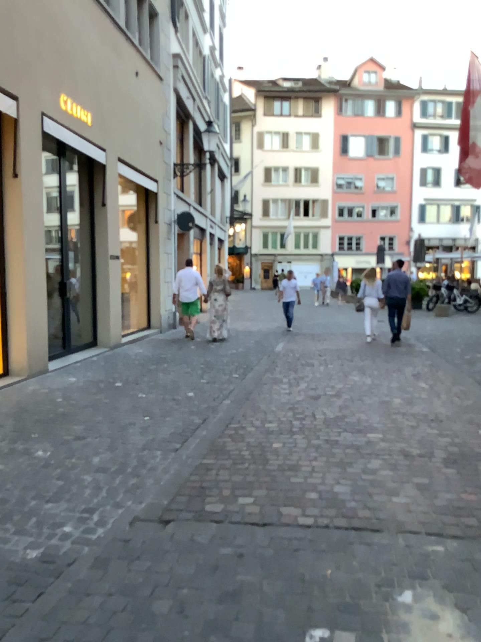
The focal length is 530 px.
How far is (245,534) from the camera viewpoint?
2729 millimetres

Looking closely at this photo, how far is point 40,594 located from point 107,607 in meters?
0.32

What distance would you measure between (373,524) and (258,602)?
0.93 m

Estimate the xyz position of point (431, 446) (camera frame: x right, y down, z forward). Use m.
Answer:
(1.47, 1.02, 4.07)

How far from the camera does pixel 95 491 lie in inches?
131

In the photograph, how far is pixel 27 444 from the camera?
4.12 metres

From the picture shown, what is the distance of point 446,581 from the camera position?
2271 millimetres

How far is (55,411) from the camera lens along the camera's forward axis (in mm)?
4934

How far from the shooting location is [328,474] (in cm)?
355

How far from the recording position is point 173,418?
488 cm

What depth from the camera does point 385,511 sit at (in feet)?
9.78

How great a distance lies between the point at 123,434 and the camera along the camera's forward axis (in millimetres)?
4461

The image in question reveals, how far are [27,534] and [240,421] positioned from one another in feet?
7.65

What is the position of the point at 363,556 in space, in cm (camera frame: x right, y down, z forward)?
(58, 114, 248)

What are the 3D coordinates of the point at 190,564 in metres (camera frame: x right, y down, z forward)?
(-0.23, 1.16, 2.45)
